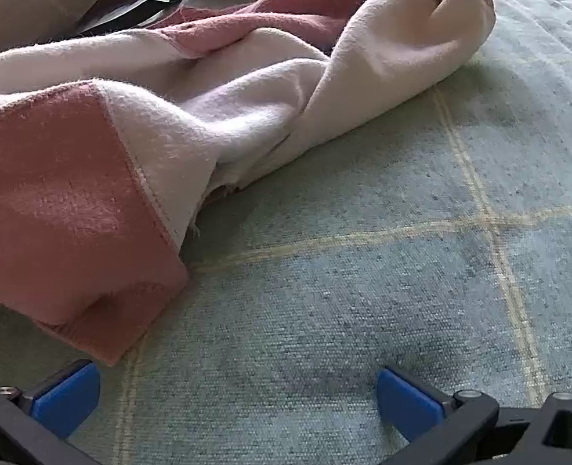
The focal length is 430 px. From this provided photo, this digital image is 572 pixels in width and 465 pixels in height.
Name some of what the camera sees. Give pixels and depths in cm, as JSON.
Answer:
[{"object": "bed", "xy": [515, 228], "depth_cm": 17.5}, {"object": "garment", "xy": [151, 99], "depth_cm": 17.4}]

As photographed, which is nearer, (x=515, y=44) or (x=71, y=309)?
(x=71, y=309)

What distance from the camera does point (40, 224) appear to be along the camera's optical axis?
0.156 m

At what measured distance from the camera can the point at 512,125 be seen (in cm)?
22.2

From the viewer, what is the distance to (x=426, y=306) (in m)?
0.159

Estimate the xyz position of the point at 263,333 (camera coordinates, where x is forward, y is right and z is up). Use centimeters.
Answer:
(16.4, -0.9, -3.9)

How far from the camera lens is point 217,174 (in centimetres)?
18.2

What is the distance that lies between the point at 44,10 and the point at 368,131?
61.2 centimetres

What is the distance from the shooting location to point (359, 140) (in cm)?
22.7

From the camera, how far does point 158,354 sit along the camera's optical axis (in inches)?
6.50

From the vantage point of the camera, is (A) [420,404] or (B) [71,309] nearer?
(A) [420,404]

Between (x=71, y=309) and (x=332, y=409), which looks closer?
(x=332, y=409)

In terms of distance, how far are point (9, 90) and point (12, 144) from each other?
0.044 m

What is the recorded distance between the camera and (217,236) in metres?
0.200

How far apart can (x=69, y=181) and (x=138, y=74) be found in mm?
90

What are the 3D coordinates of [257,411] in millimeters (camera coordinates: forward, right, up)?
(144, -9, -63)

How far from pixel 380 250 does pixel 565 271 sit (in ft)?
0.277

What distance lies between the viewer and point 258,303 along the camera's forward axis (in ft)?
0.567
